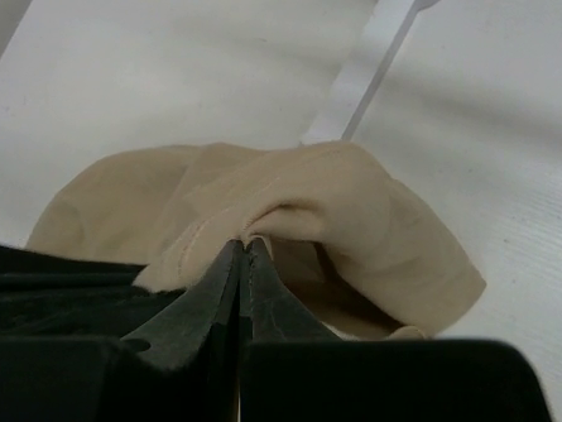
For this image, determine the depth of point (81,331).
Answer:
About 15.9 centimetres
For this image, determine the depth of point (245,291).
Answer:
About 10.3 centimetres
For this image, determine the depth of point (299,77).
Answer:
About 45.6 centimetres
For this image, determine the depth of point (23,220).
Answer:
About 56.5 centimetres
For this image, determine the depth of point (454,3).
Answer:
About 41.1 centimetres
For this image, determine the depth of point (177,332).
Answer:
About 8.0 centimetres
